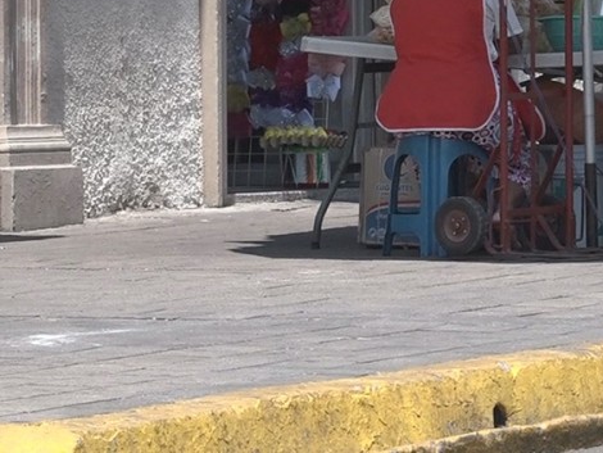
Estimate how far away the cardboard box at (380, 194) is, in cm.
1806.9
